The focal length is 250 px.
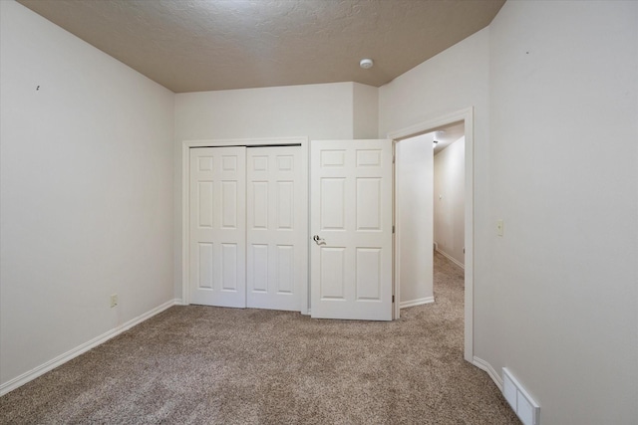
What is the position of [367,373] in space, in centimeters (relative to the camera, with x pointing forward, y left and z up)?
(189, -36, -121)

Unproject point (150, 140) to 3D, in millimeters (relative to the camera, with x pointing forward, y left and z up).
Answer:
(2891, 1945, 826)

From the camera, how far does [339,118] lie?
9.57 ft

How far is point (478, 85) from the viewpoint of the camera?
199 cm

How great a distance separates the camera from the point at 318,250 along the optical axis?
9.37 feet

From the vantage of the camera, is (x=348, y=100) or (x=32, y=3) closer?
(x=32, y=3)

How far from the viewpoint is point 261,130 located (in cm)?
307

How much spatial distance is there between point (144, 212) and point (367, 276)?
2595 millimetres

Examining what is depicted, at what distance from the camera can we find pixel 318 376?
185cm

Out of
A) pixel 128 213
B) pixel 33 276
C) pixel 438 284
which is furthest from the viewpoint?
pixel 438 284

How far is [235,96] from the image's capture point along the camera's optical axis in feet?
10.2

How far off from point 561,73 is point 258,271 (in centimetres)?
307

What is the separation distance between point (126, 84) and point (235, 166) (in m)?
1.32

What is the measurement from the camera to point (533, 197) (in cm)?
142

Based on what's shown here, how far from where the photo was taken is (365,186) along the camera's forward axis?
2.78m

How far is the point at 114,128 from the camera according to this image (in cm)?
246

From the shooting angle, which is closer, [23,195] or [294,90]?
[23,195]

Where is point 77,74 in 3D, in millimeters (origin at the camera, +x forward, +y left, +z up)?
(2135, 2055, 1178)

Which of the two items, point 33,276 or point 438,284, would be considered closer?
point 33,276

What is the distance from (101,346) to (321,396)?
81.2 inches

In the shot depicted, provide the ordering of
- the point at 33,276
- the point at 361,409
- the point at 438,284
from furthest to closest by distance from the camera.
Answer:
1. the point at 438,284
2. the point at 33,276
3. the point at 361,409

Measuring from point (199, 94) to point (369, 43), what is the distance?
7.17ft

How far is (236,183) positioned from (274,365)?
81.6 inches
